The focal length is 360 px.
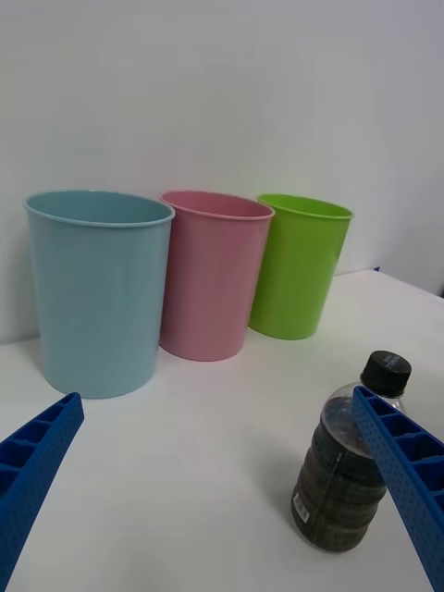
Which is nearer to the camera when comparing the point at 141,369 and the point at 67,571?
the point at 67,571

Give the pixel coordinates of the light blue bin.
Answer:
(93, 289)

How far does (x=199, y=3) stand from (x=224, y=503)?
609 mm

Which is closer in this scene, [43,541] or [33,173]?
[43,541]

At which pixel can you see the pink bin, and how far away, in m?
[211, 274], 0.474 m

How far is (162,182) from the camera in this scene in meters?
0.556

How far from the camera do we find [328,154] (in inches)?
29.21

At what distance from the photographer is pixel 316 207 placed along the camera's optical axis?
2.147ft

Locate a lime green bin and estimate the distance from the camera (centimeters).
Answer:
[298,264], 56.7 centimeters

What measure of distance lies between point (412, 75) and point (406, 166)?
21.5 centimetres

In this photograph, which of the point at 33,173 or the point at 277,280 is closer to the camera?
the point at 33,173

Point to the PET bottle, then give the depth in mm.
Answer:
[350, 458], 273 mm

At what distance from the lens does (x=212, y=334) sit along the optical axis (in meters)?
0.517

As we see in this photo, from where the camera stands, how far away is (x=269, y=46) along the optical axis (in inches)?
22.22

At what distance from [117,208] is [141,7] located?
0.246m

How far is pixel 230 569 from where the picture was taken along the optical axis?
292 millimetres

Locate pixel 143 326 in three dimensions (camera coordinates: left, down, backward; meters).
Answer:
(0.089, 0.034, -0.423)

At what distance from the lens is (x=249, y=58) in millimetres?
553

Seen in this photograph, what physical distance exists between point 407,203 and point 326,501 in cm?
94.1

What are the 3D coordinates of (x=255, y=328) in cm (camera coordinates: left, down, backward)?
(-6.2, 5.4, -64.1)

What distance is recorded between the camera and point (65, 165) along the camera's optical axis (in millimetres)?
468
